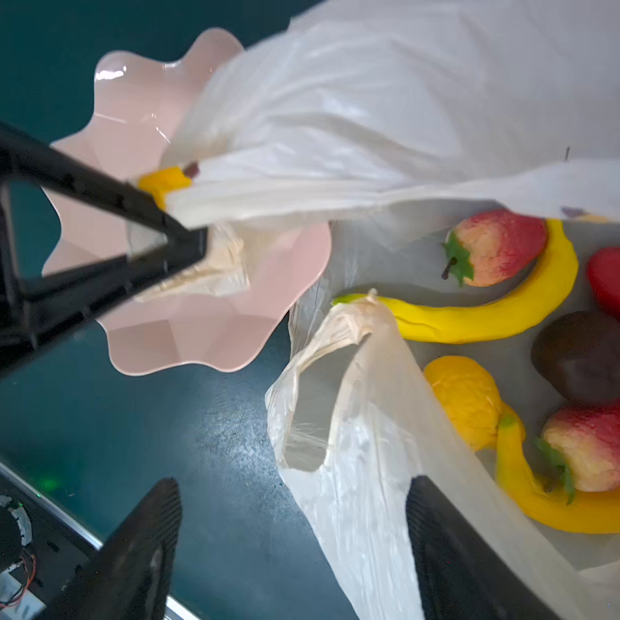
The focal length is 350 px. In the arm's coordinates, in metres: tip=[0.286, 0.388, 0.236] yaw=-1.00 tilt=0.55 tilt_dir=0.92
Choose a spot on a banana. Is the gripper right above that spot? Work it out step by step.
Banana: pixel (498, 319)
Going straight down, the gripper lands at: (336, 382)
Gap right in the picture ≈ 0.126 m
Gap up in the picture ≈ 0.053 m
Picture right, in the arm's axes = (cos(yaw), sin(yaw)) = (cos(-1.00), sin(-1.00)) = (0.540, -0.841)
Picture up, in the arm's axes = (-sin(yaw), cos(yaw)) = (0.841, 0.540)
Move = gap right × picture right + gap up × picture up = 0.126 × (0.540, -0.841) + 0.053 × (0.841, 0.540) = (0.113, -0.077) m
New position = tip + move = (0.286, 0.388) + (0.113, -0.077) = (0.399, 0.311) m
Distance to move = √(0.113² + (-0.077)²) = 0.137 m
Lined up (within 0.02 m)? 0.137 ≥ 0.02, so no
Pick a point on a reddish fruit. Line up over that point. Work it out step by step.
Reddish fruit: pixel (494, 242)
Going straight down, the gripper lands at: (336, 382)
Gap right in the picture ≈ 0.121 m
Gap up in the picture ≈ 0.109 m
Picture right, in the arm's axes = (cos(yaw), sin(yaw)) = (cos(-1.00), sin(-1.00)) = (0.540, -0.841)
Picture up, in the arm's axes = (-sin(yaw), cos(yaw)) = (0.841, 0.540)
Move = gap right × picture right + gap up × picture up = 0.121 × (0.540, -0.841) + 0.109 × (0.841, 0.540) = (0.157, -0.043) m
New position = tip + move = (0.286, 0.388) + (0.157, -0.043) = (0.443, 0.345) m
Distance to move = √(0.157² + (-0.043)²) = 0.163 m
Lined up before the move (within 0.02 m)? 0.163 ≥ 0.02, so no
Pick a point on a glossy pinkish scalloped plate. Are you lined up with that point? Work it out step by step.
Glossy pinkish scalloped plate: pixel (167, 332)
Going straight down, the gripper lands at: (336, 382)
Gap right in the picture ≈ -0.144 m
Gap up in the picture ≈ 0.040 m
Picture right, in the arm's axes = (cos(yaw), sin(yaw)) = (cos(-1.00), sin(-1.00)) = (0.540, -0.841)
Picture up, in the arm's axes = (-sin(yaw), cos(yaw)) = (0.841, 0.540)
Move = gap right × picture right + gap up × picture up = -0.144 × (0.540, -0.841) + 0.040 × (0.841, 0.540) = (-0.044, 0.143) m
New position = tip + move = (0.286, 0.388) + (-0.044, 0.143) = (0.242, 0.531) m
Distance to move = √((-0.044)² + 0.143²) = 0.150 m
Lined up (within 0.02 m)? 0.150 ≥ 0.02, so no
